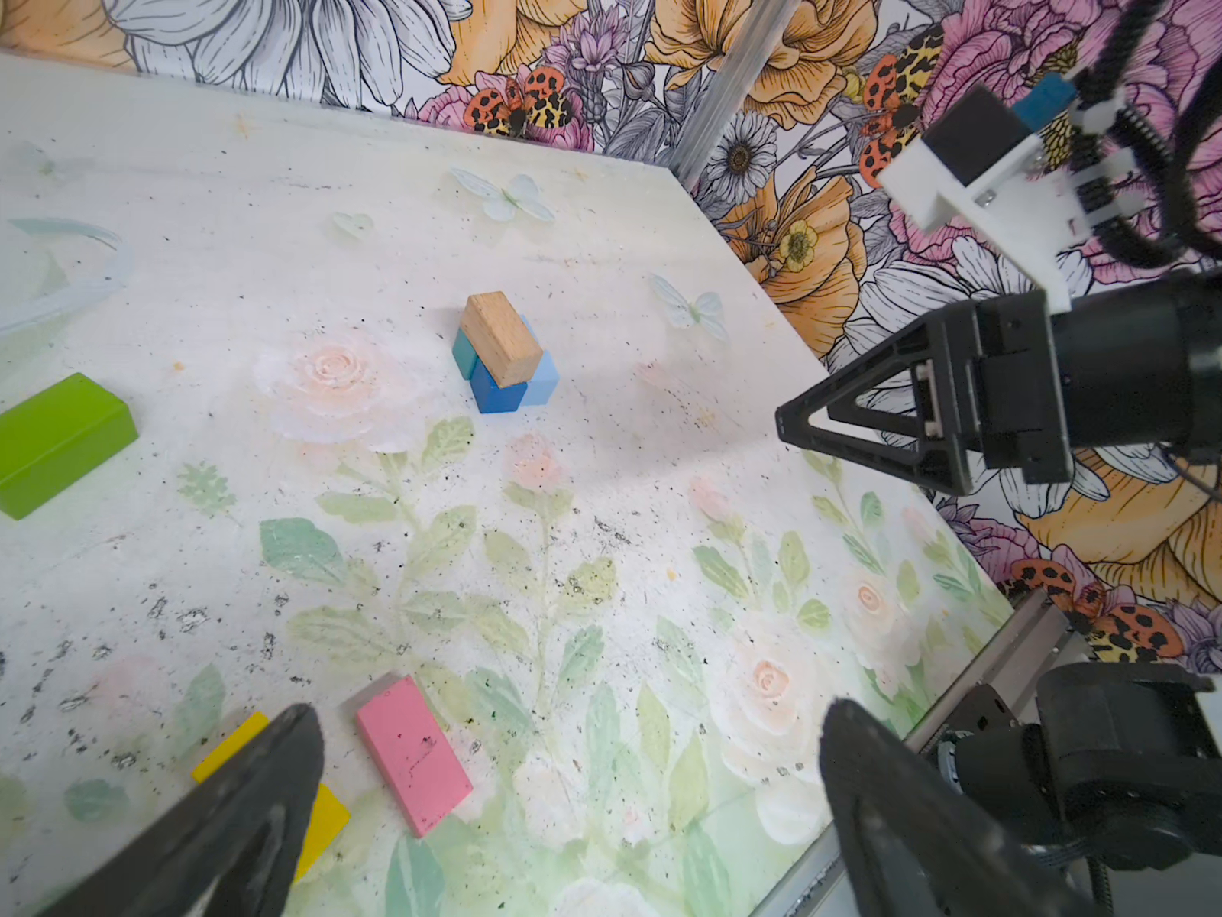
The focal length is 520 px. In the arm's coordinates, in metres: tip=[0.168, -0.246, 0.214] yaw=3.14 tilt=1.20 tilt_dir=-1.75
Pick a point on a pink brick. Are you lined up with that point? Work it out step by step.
Pink brick: at (412, 755)
Where the gripper would land, going straight down: (394, 840)
Offset right in the picture ≈ -0.001 m
Offset up in the picture ≈ 0.029 m
Picture right, in the arm's axes = (cos(yaw), sin(yaw)) = (cos(3.14), sin(3.14)) = (-1.000, 0.002)
Picture up, in the arm's axes = (-sin(yaw), cos(yaw)) = (-0.002, -1.000)
Move = offset right * picture right + offset up * picture up = -0.001 * (-1.000, 0.002) + 0.029 * (-0.002, -1.000) = (0.001, -0.029) m
New position = tip + move = (0.168, -0.246) + (0.001, -0.029) = (0.169, -0.275) m
Length of the move = sqrt(0.001^2 + (-0.029)^2) = 0.029 m
Lined up (within 0.02 m)? 0.029 >= 0.02, so no
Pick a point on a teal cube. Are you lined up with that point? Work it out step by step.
Teal cube: at (464, 354)
Where the gripper would land, going straight down: (394, 840)
Offset right in the picture ≈ -0.009 m, after correcting for the viewing angle (in raw pixels, the point is right of the landing spot)
Offset up in the picture ≈ 0.282 m
Picture right, in the arm's axes = (cos(yaw), sin(yaw)) = (cos(3.14), sin(3.14)) = (-1.000, 0.002)
Picture up, in the arm's axes = (-sin(yaw), cos(yaw)) = (-0.002, -1.000)
Move = offset right * picture right + offset up * picture up = -0.009 * (-1.000, 0.002) + 0.282 * (-0.002, -1.000) = (0.008, -0.282) m
New position = tip + move = (0.168, -0.246) + (0.008, -0.282) = (0.176, -0.528) m
Length of the move = sqrt(0.008^2 + (-0.282)^2) = 0.282 m
Lined up (within 0.02 m)? 0.282 >= 0.02, so no
